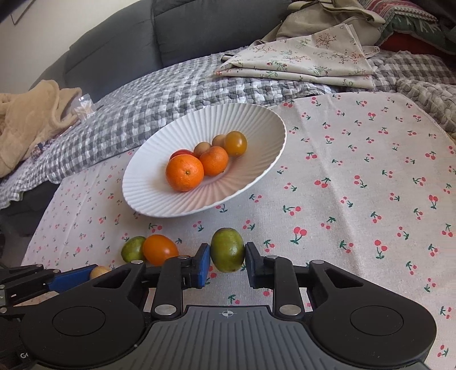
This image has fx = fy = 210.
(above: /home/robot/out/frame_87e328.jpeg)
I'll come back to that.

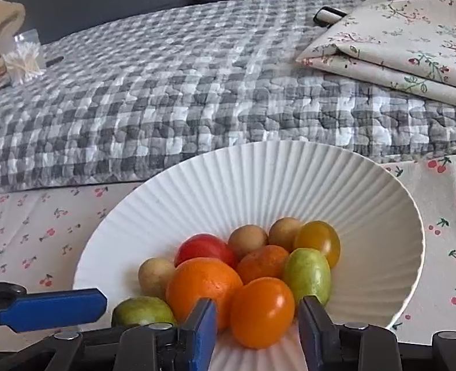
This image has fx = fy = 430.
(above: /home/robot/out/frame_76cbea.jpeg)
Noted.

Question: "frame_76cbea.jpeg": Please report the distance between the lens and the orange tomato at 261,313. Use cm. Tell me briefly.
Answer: Looks like 20.3 centimeters.

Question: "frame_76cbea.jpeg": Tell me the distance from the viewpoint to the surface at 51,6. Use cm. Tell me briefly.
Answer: It's 92.4 centimeters away.

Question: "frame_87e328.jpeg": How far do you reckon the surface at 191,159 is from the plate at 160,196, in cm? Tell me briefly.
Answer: Roughly 5.6 centimeters in a straight line.

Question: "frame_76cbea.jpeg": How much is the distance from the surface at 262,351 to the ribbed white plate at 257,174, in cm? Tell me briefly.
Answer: About 14.9 centimeters apart.

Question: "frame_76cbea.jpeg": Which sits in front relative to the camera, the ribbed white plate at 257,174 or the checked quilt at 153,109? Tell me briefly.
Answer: I'd say the ribbed white plate.

